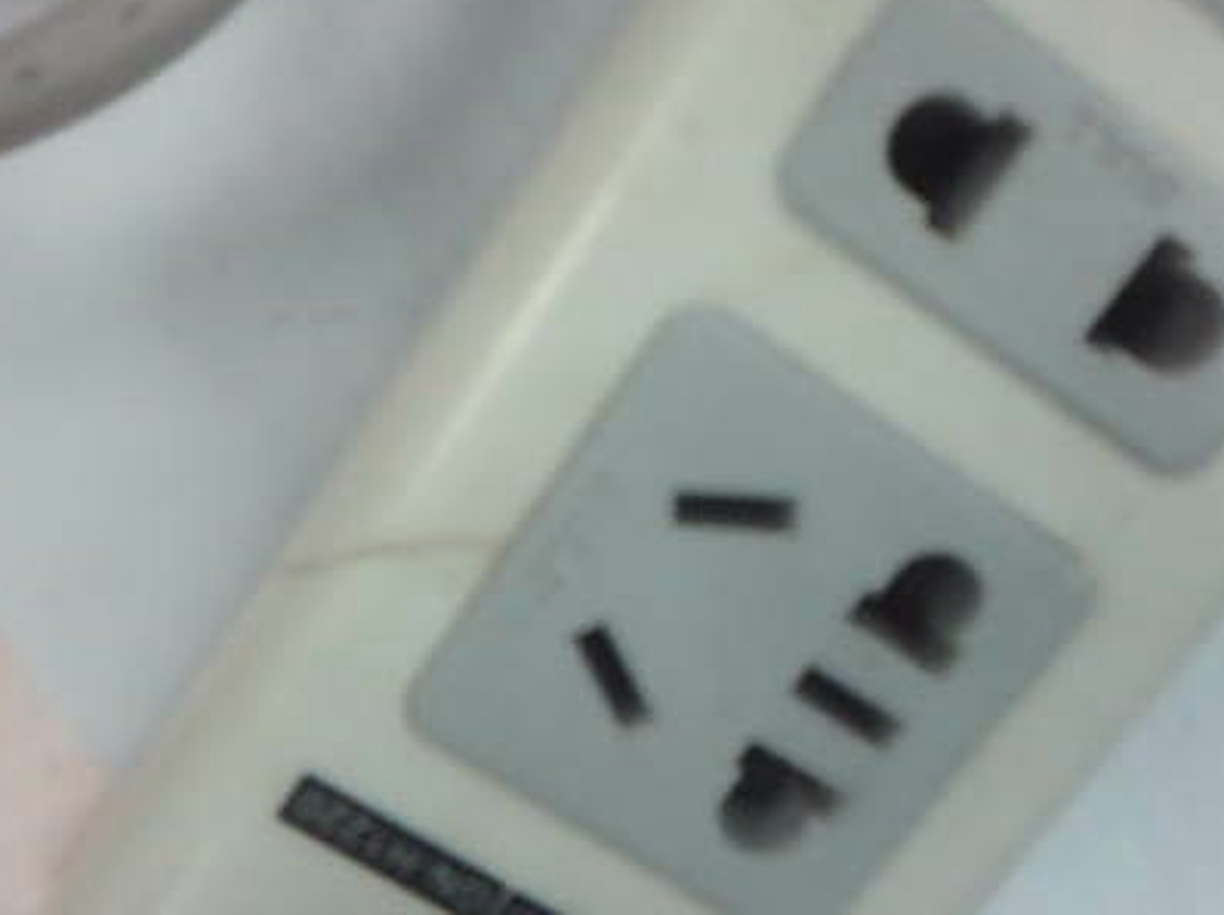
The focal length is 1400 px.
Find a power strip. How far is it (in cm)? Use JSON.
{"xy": [1052, 143], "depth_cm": 8.4}
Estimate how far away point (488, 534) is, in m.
0.088
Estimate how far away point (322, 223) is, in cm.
11.6
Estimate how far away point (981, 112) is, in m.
0.083
